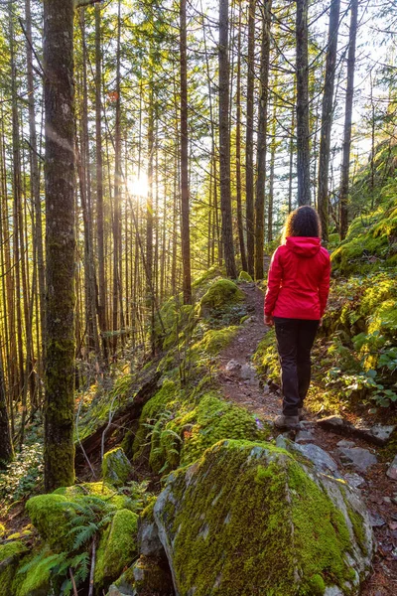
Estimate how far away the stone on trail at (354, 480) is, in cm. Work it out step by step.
Edge pixels: (345, 473), (362, 486)
True span ≈ 16.3 cm
Span in the image = √((362 − 345)² + (486 − 473)²) = 21 px
Focal length ≈ 330 px
Depth = focal length × true span / span in the image = 330 × 16.3 / 21 = 256.1 cm
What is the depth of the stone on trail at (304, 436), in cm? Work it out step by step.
Edge pixels: (294, 438), (315, 438)
True span ≈ 19.2 cm
Span in the image = 315 − 294 = 21 px
Depth = focal length × true span / span in the image = 330 × 19.2 / 21 = 301.7 cm
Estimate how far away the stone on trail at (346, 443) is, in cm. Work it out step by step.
Edge pixels: (336, 443), (355, 445)
True span ≈ 17.1 cm
Span in the image = √((355 − 336)² + (445 − 443)²) = 19 px
Depth = focal length × true span / span in the image = 330 × 17.1 / 19 = 297.0 cm
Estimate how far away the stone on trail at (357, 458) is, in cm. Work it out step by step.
Edge pixels: (338, 447), (370, 467)
True span ≈ 32.0 cm
Span in the image = √((370 − 338)² + (467 − 447)²) = 38 px
Depth = focal length × true span / span in the image = 330 × 32.0 / 38 = 277.9 cm
